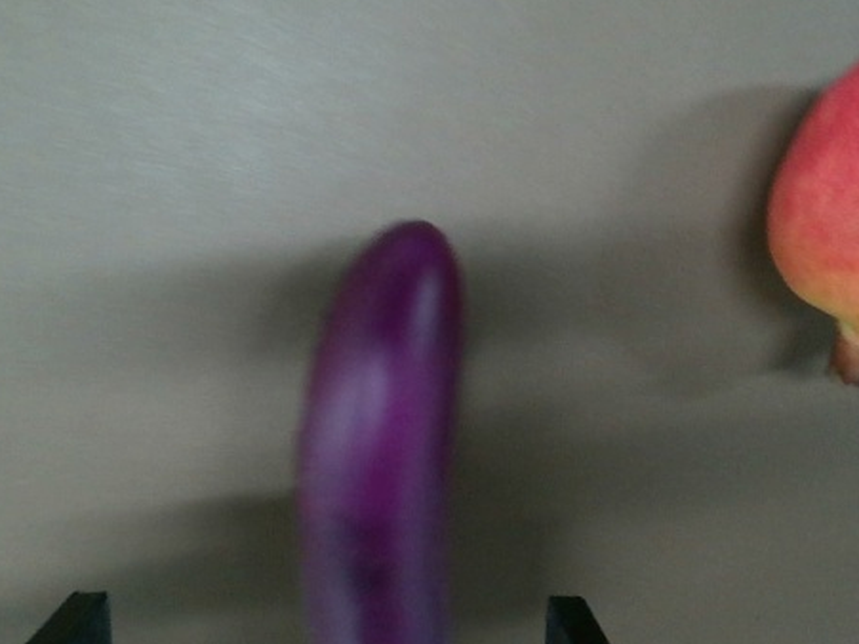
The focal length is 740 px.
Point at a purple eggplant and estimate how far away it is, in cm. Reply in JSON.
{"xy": [381, 389], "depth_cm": 18.1}
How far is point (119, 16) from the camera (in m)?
0.193
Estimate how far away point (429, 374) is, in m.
0.184
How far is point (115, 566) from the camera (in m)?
0.221
